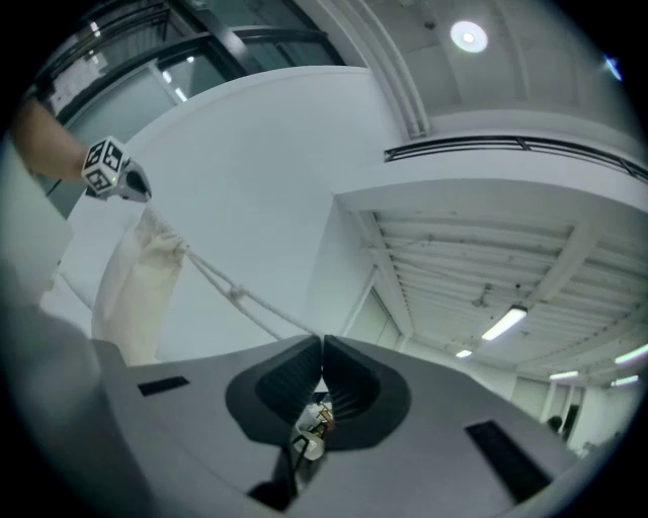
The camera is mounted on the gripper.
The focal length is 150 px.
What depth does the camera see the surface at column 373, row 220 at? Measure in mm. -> 1594 mm
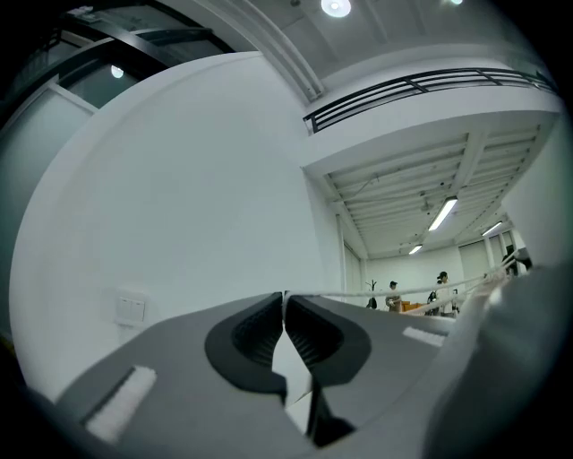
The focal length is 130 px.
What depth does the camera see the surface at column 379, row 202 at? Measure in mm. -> 1983 mm
